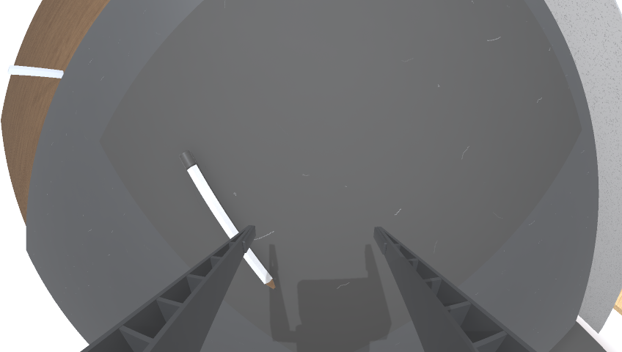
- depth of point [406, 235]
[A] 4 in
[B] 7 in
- B
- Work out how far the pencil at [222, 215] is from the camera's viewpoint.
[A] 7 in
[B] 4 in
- A
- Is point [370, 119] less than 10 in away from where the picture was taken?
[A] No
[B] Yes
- B
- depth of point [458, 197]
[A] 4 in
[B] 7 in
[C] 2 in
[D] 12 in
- B
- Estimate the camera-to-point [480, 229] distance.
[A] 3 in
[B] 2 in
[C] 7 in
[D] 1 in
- C
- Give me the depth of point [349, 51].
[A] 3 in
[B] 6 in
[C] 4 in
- B
